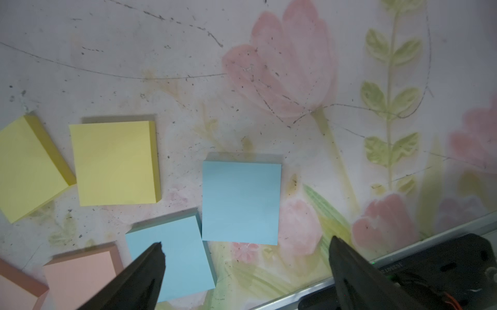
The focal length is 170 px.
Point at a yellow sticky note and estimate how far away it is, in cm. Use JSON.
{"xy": [116, 163], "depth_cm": 17.3}
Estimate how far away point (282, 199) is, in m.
0.183
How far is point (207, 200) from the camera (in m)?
0.175
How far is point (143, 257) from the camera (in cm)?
8.0
